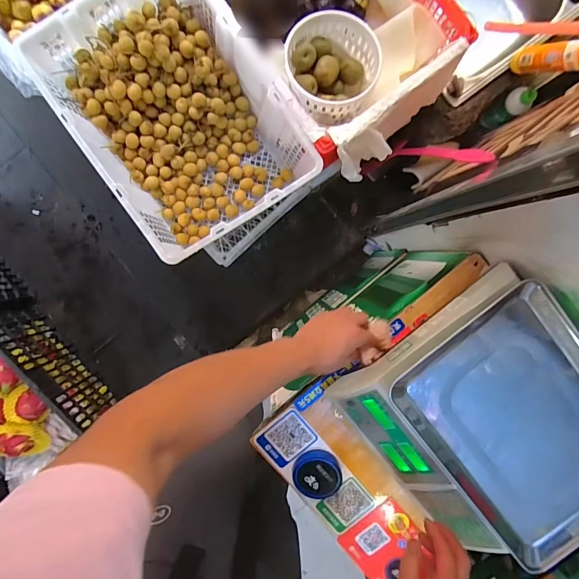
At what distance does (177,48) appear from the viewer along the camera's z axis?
2.447 feet

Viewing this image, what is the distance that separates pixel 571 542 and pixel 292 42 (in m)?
0.92

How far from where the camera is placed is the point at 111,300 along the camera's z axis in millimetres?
1210

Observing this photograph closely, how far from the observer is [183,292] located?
1.20 m

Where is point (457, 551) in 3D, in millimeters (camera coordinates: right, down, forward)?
(203, 316, 451)

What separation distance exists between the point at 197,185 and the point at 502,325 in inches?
25.99

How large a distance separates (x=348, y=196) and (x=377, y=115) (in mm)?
511

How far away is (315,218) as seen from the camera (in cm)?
119.0

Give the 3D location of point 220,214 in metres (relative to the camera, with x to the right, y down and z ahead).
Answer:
(-0.157, -0.172, 0.860)

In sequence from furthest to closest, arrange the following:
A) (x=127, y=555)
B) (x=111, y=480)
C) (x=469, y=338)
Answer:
(x=469, y=338) → (x=111, y=480) → (x=127, y=555)

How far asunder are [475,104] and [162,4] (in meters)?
0.73

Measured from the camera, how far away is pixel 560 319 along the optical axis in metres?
0.46

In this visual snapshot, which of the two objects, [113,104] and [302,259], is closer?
[113,104]

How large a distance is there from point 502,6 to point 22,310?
5.336ft

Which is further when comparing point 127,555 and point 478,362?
point 478,362

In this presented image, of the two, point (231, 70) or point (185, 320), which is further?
point (185, 320)

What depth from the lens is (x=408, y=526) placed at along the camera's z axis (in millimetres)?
624

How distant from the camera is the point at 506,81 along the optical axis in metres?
0.90

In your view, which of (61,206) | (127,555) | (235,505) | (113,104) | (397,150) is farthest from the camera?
(61,206)

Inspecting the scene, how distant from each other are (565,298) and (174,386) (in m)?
0.52

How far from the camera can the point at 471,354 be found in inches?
18.75

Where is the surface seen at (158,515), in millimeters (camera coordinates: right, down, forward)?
(-183, 316, 527)

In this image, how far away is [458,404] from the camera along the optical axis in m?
0.48
